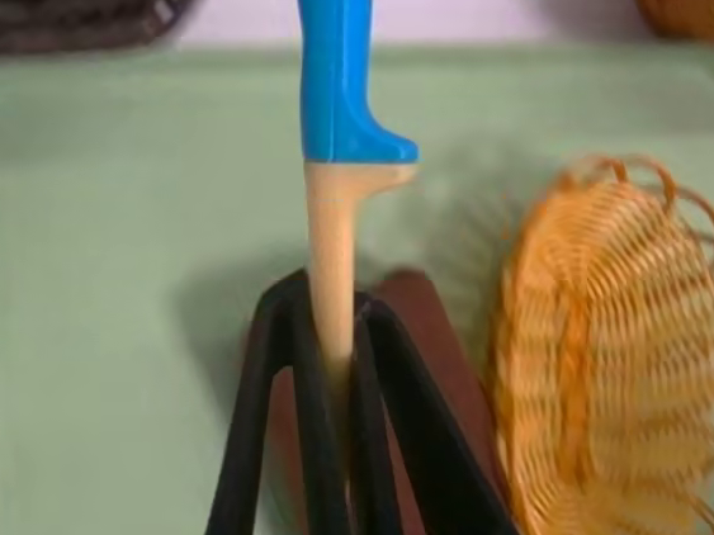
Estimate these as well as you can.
Input: I need to know which is nearer the camera, the spot at pixel [218, 317] or the spot at pixel [684, 206].
A. the spot at pixel [684, 206]
B. the spot at pixel [218, 317]
Output: B
Input: Okay, the spot at pixel [67, 123] versus the spot at pixel [707, 197]: which one's closer to the camera?
A. the spot at pixel [707, 197]
B. the spot at pixel [67, 123]
Output: B
Input: Find the depth of the spot at pixel [528, 45].
A. 0.88 m
B. 0.41 m
Output: B
Input: the depth at the spot at pixel [487, 355]?
A. 1.64 m
B. 0.78 m
C. 3.48 m
D. 0.37 m
Output: D
Input: From where this photo was taken, how far away is the spot at pixel [504, 56]?
A. 0.40 m
B. 0.69 m
Output: A
Input: Measure how far the spot at pixel [528, 45] and the spot at pixel [67, 123] are from each other.
A. 0.10 m
B. 0.22 m
C. 0.48 m
Output: B
